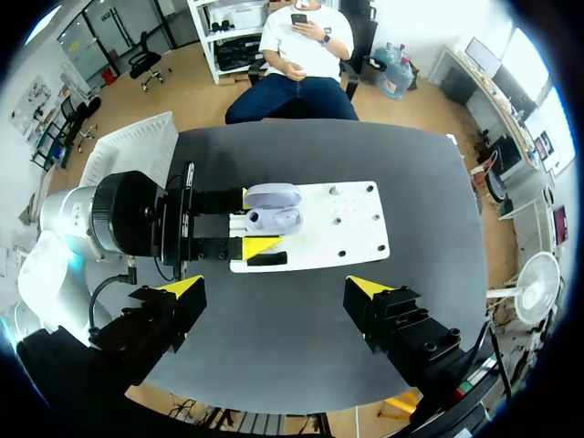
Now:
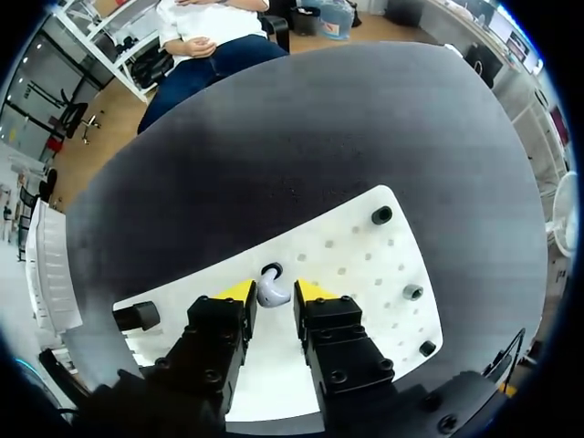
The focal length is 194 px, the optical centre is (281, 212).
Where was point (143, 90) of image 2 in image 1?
[220, 72]
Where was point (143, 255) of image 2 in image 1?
[269, 173]
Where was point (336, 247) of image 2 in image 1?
[351, 194]
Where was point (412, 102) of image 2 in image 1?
[398, 161]
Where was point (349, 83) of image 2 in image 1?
[374, 145]
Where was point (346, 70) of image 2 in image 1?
[375, 139]
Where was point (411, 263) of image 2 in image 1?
[375, 210]
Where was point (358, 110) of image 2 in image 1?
[373, 157]
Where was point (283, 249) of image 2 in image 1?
[335, 188]
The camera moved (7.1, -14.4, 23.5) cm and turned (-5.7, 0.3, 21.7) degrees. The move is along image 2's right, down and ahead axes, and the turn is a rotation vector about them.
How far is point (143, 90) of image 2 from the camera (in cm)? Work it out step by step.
Match in image 1: (220, 72)
Lens distortion: too large to triangulate
Estimated depth ≈ 109.6 cm
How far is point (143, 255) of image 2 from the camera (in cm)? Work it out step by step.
Match in image 1: (269, 173)
Lens distortion: too large to triangulate
Estimated depth ≈ 14.8 cm
